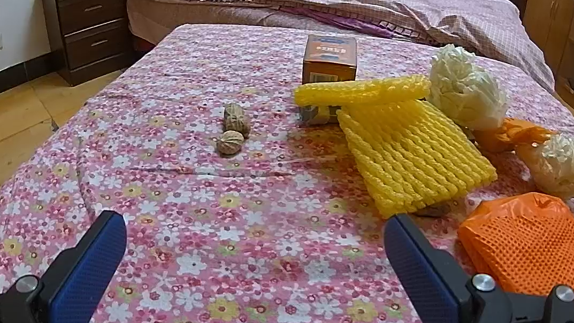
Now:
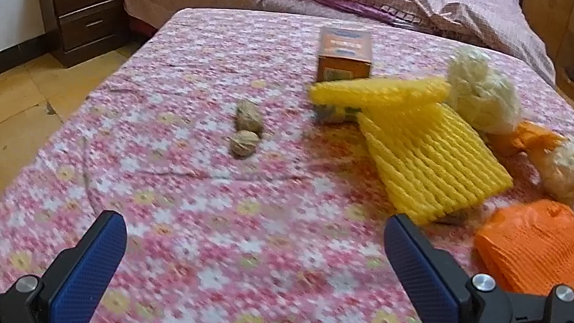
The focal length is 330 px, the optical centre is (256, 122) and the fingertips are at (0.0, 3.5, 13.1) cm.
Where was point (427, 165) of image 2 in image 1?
[406, 157]
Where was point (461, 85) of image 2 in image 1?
[443, 83]
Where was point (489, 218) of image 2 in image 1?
[473, 211]
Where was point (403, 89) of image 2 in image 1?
[379, 84]
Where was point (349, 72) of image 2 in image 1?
[334, 76]
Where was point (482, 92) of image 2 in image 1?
[464, 88]
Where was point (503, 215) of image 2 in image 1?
[488, 207]
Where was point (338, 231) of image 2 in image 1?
[317, 223]
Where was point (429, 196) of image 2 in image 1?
[407, 187]
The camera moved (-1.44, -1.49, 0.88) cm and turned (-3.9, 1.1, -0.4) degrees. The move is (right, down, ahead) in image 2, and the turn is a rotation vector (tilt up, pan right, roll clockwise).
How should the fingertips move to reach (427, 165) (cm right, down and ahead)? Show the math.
Same point in image 1: (406, 157)
Lens distortion: too large to triangulate
Depth ≈ 16.4 cm
Right of the camera ≈ 9.5 cm
Down from the camera ≈ 2.4 cm
From the fingertips = (right, down, depth) - fingertips = (9.5, 2.4, 16.4) - (0.0, 3.5, 13.1) = (9.5, -1.1, 3.3) cm
Would the fingertips close on that exact spot? no
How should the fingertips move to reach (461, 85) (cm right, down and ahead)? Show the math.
Same point in image 1: (443, 83)
Lens distortion: too large to triangulate
Depth ≈ 19.7 cm
Right of the camera ≈ 14.3 cm
Down from the camera ≈ -2.5 cm
From the fingertips = (right, down, depth) - fingertips = (14.3, -2.5, 19.7) - (0.0, 3.5, 13.1) = (14.3, -6.0, 6.6) cm
Would the fingertips close on that exact spot? no
